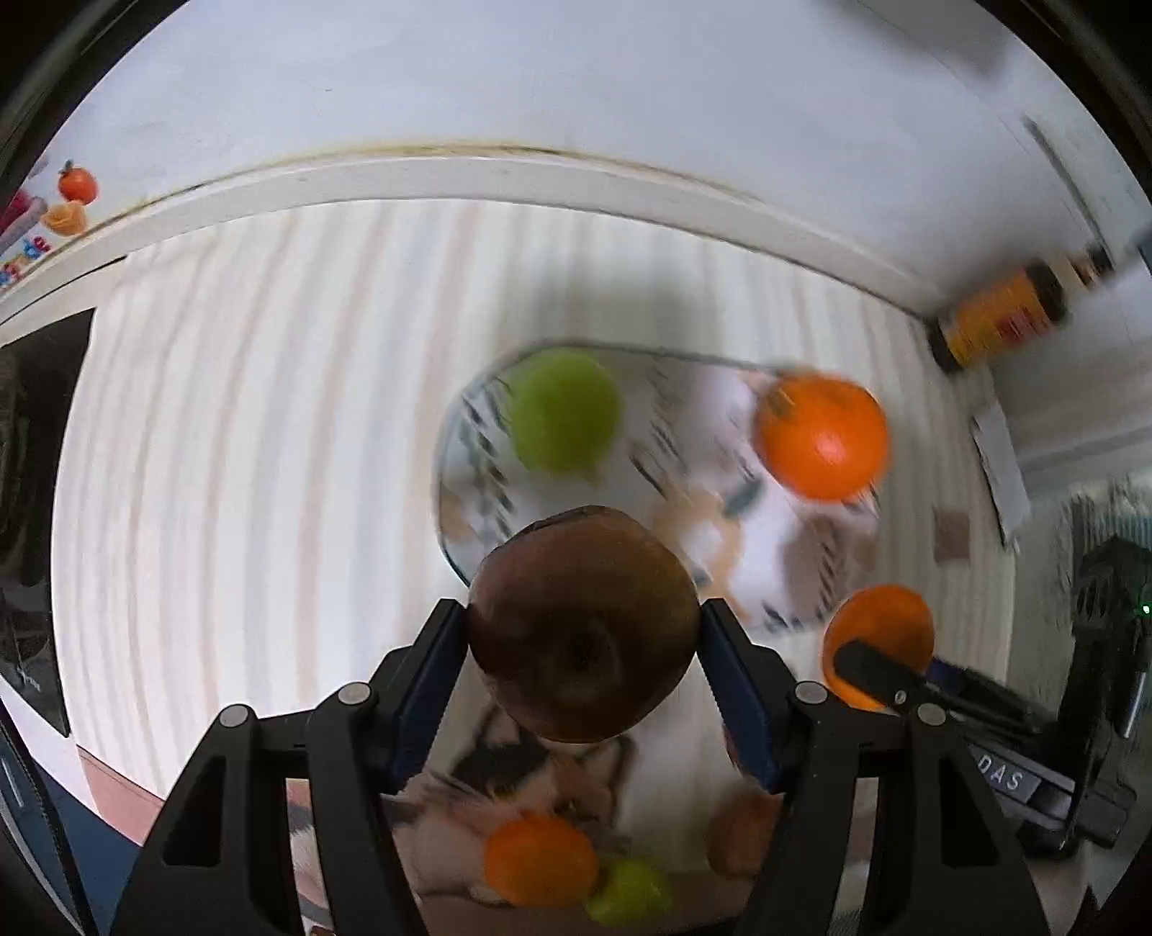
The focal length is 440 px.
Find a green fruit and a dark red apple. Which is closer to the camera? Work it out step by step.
Green fruit: at (566, 397), depth ≈ 19.3 cm
Dark red apple: at (582, 612), depth ≈ 9.3 cm
Comparison: 9.3 < 19.3
Closer to the camera: dark red apple
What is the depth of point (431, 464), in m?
0.23
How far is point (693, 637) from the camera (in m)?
0.10
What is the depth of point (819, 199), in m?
0.24
